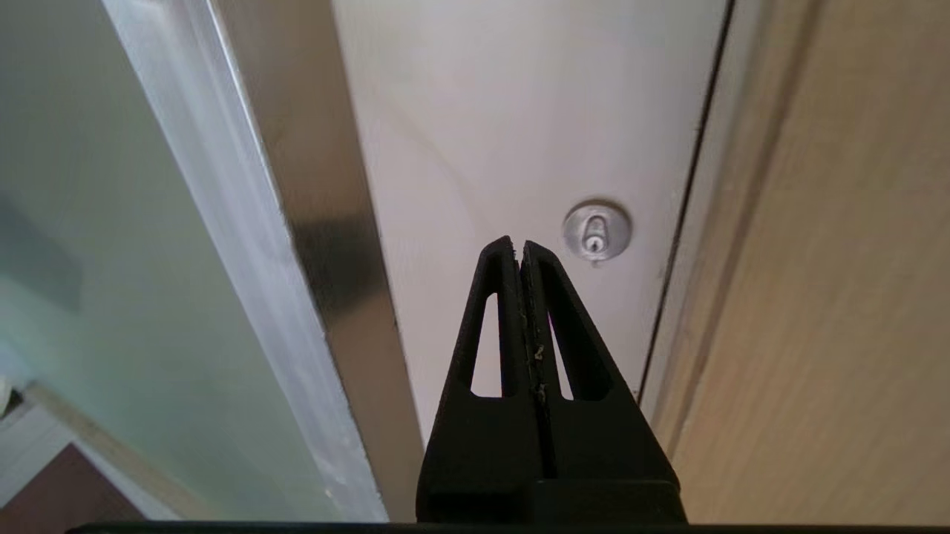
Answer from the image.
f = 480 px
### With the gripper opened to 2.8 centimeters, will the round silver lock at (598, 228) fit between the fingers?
Nope.

